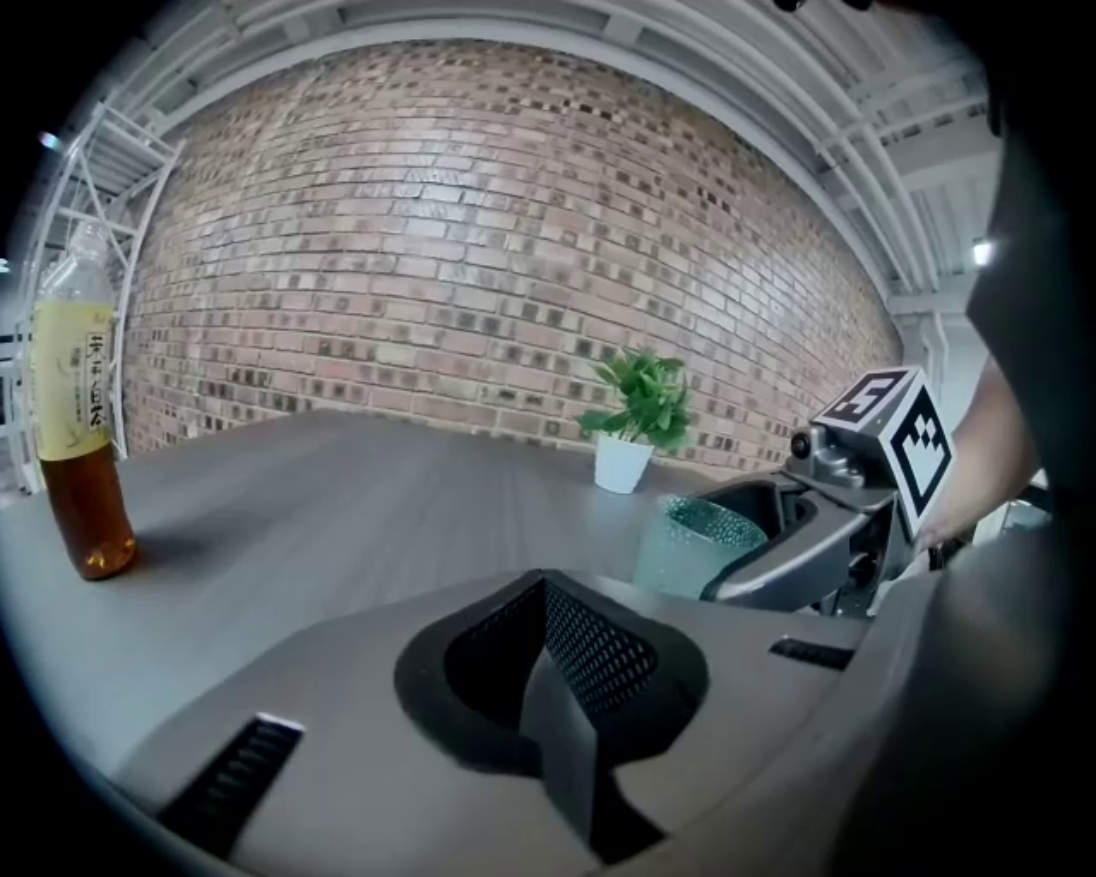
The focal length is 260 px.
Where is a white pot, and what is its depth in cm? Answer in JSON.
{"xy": [622, 461], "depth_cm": 43.8}
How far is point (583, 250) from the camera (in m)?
0.63
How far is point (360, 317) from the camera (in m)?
0.57
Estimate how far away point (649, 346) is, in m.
0.72
